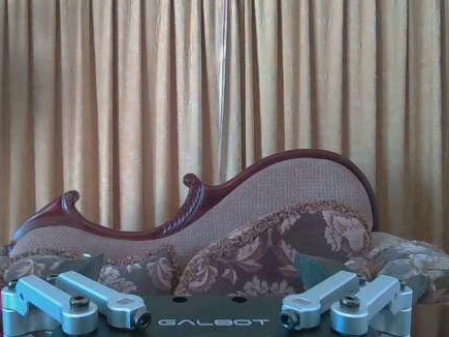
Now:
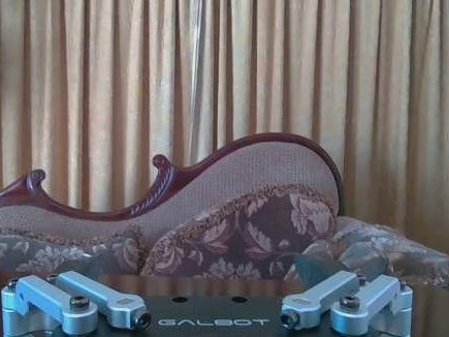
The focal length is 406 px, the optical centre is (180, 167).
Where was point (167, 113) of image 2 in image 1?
[195, 131]
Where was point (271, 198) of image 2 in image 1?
[304, 215]
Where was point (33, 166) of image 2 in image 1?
[65, 188]
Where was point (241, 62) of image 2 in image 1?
[267, 79]
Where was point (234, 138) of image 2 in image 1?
[263, 155]
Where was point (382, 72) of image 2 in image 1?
[412, 84]
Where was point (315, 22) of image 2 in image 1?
[340, 36]
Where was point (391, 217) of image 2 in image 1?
[429, 233]
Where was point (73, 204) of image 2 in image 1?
[106, 223]
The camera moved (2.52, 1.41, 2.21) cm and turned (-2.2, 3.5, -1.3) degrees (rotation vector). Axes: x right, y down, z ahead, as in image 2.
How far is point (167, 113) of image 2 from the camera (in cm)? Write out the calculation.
Same point in image 1: (195, 131)
Lens distortion: small
With the camera's turn undone = (195, 131) rotated by (2.2, -3.5, 1.3) degrees = (171, 115)
Parallax in x = 171 - 167 = 4 px, too small to triangulate
Estimated depth: about 229.9 cm
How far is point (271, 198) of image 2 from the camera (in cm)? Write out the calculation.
Same point in image 1: (304, 215)
Lens distortion: small
With the camera's turn undone = (304, 215) rotated by (2.2, -3.5, 1.3) degrees = (276, 201)
Parallax in x = 276 - 271 = 5 px, too small to triangulate
Estimated depth: about 152.7 cm
